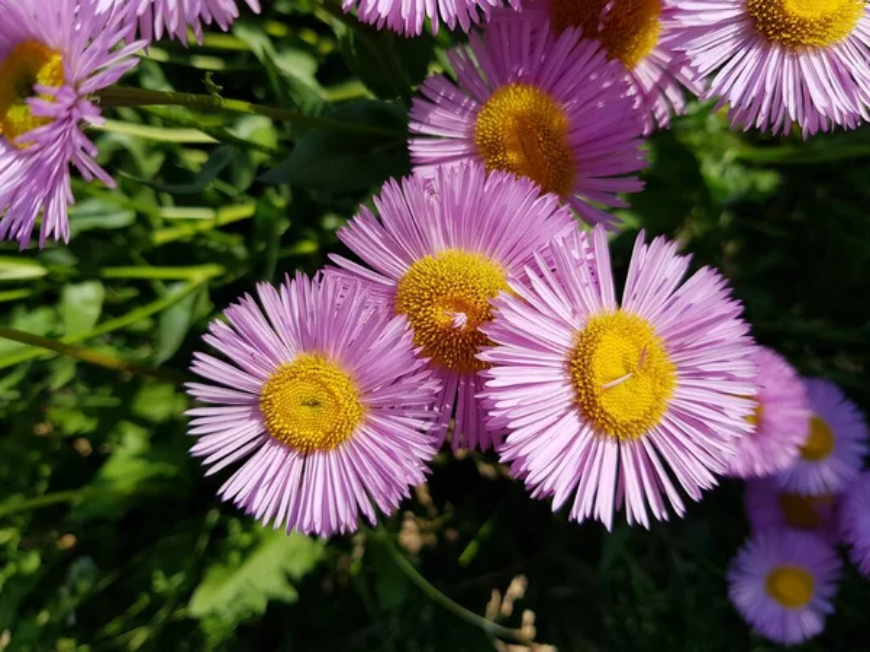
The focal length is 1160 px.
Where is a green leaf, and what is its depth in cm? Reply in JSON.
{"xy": [255, 578], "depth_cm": 22.1}
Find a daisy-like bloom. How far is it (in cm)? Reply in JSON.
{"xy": [619, 380], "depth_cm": 17.0}
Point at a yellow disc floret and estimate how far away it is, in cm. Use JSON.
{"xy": [621, 374], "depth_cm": 17.4}
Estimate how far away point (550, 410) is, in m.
0.172
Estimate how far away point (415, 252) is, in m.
0.179
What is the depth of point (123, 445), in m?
0.234
